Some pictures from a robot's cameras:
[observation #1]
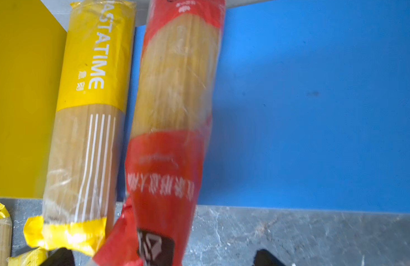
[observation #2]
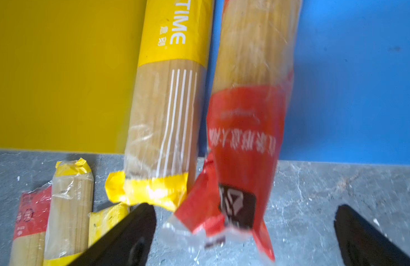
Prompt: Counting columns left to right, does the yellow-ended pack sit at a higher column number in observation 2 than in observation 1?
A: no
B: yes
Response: B: yes

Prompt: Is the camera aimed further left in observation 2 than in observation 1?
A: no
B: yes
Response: B: yes

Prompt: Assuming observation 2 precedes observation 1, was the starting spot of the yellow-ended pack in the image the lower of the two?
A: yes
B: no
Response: B: no

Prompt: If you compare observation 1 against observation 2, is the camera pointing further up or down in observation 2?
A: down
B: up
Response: A: down

